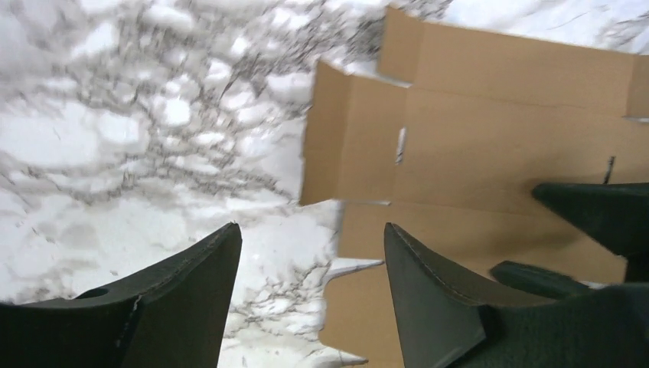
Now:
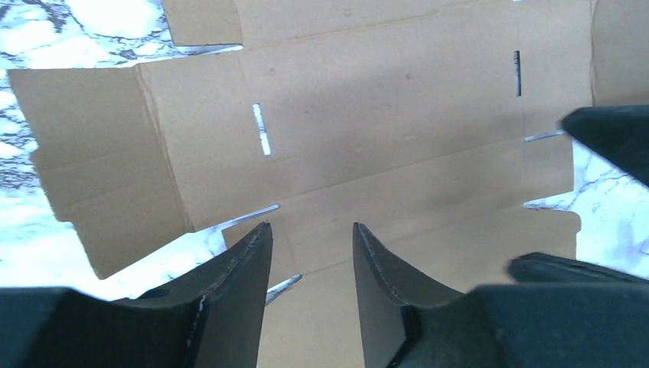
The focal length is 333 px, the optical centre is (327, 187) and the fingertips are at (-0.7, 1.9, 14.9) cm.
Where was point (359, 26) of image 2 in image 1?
[494, 99]
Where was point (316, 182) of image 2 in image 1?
[417, 197]
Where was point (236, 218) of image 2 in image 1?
[362, 200]
